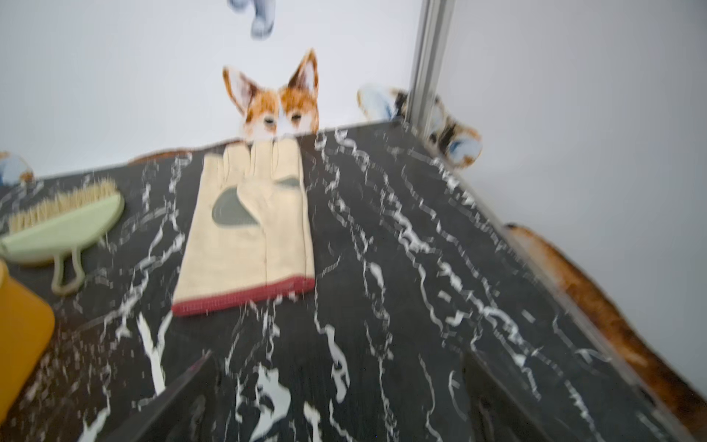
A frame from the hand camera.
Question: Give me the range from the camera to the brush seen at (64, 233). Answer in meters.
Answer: 0.285 m.

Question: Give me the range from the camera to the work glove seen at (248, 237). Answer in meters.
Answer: 0.272 m.

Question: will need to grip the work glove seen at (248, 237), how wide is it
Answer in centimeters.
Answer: 13.3 cm.

